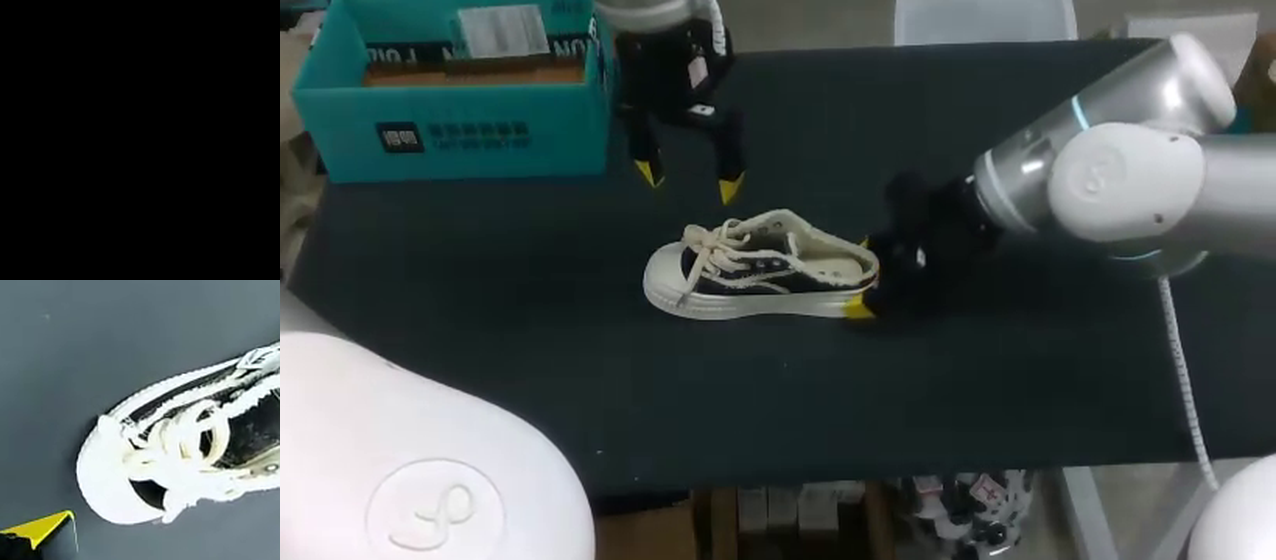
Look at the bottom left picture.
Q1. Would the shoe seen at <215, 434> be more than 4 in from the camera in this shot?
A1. Yes

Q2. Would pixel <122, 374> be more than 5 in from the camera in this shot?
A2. Yes

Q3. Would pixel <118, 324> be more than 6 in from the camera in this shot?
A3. Yes

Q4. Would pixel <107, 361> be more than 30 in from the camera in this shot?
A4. No

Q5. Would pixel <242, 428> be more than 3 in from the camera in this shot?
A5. Yes

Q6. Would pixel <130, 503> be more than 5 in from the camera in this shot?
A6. Yes

